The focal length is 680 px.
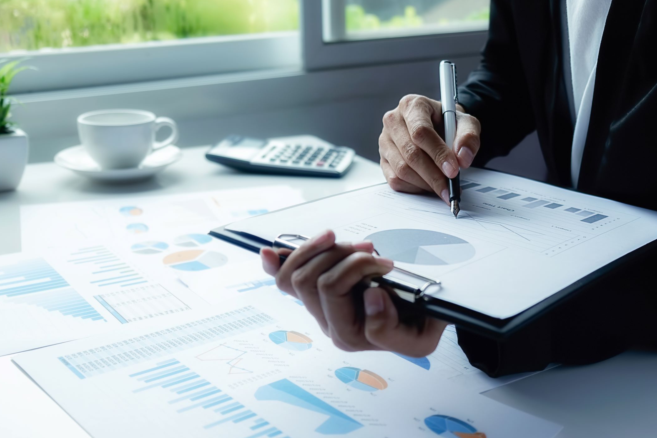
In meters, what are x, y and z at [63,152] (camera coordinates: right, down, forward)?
(-0.43, -0.11, 1.13)

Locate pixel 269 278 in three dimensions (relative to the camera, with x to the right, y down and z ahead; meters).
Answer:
(-0.06, 0.06, 0.74)

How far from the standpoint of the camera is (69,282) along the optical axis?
28.5 inches

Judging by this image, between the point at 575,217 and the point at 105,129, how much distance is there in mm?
698

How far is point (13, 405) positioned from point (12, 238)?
1.26 feet

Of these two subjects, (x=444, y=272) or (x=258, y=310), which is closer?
(x=444, y=272)

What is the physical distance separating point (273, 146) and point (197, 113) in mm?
291

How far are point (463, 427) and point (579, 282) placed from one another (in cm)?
13

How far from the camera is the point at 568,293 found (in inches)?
18.0

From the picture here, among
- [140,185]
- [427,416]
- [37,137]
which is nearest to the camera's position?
[427,416]

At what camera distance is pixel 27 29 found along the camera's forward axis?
131cm

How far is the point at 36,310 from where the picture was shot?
0.66 metres

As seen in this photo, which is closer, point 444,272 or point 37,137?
point 444,272

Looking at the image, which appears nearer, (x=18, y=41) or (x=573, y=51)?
(x=573, y=51)

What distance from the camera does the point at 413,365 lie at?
1.84 ft

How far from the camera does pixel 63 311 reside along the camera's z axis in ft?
2.16

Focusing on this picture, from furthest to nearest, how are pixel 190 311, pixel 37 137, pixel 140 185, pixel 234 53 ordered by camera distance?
pixel 234 53 > pixel 37 137 > pixel 140 185 > pixel 190 311

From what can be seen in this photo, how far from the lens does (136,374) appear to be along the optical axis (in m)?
0.54

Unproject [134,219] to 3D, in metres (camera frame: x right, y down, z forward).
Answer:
(-0.26, 0.00, 0.91)

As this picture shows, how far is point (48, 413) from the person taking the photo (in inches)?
19.5

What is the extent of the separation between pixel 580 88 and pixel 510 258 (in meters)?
0.42

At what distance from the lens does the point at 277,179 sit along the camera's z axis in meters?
1.09

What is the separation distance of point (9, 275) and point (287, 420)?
412 mm
